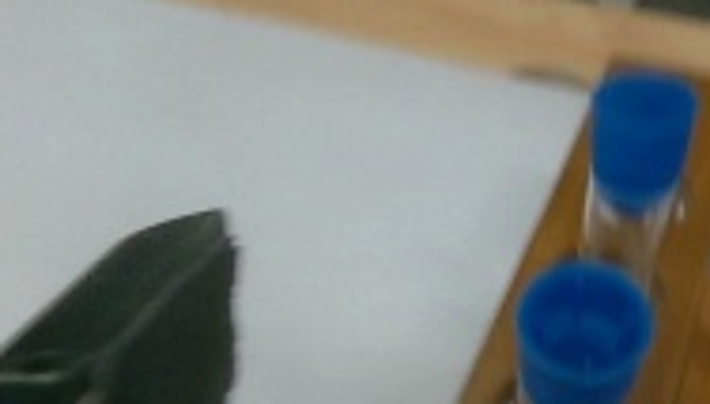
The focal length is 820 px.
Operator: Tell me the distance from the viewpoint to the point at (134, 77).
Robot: About 14.4 in.
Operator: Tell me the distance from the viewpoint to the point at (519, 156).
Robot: About 11.9 in.
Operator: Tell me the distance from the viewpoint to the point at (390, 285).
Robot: About 10.4 in.
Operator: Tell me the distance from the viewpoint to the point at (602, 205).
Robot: About 5.2 in.
